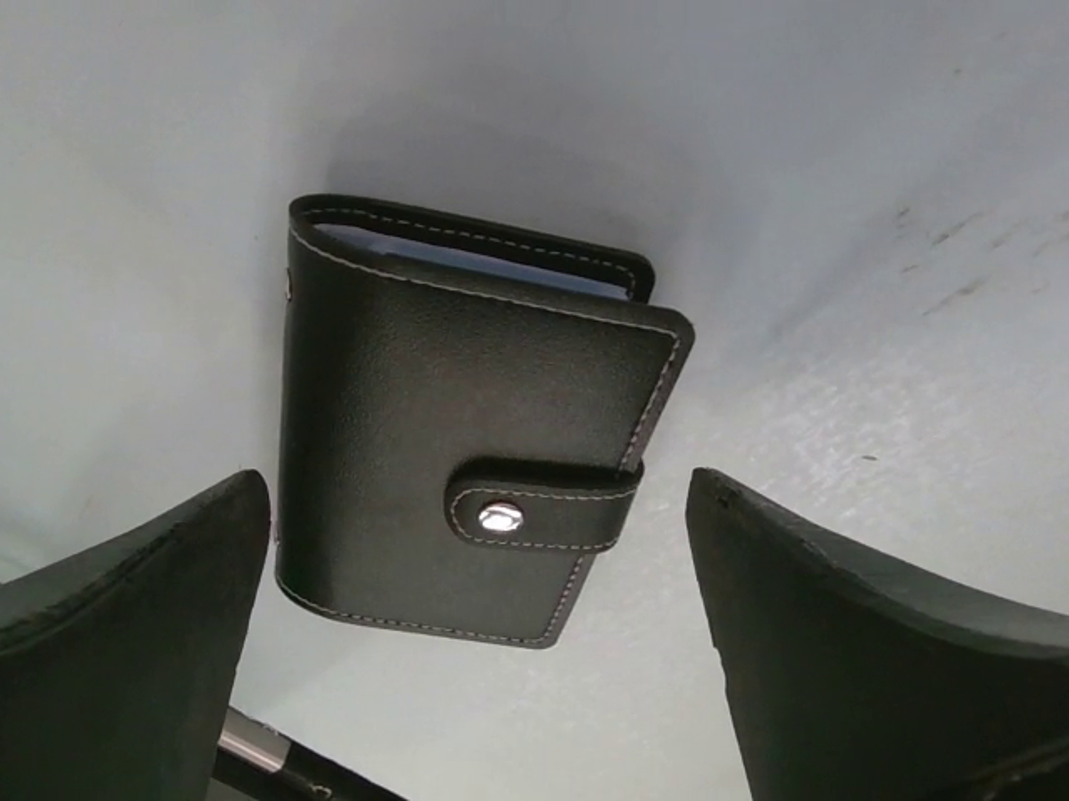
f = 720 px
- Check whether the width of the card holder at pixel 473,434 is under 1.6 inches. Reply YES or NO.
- NO
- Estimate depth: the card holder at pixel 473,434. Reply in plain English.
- The camera sees the card holder at pixel 473,434 at a depth of 146 millimeters.
